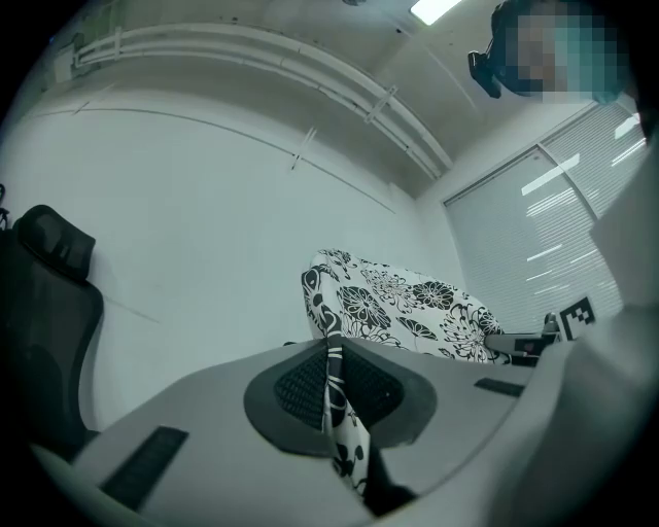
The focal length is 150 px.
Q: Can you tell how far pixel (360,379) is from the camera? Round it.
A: around 7 cm
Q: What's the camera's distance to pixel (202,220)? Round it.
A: around 45 cm
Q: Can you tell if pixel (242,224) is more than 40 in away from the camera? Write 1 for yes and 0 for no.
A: 0
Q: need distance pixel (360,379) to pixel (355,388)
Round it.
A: around 1 cm
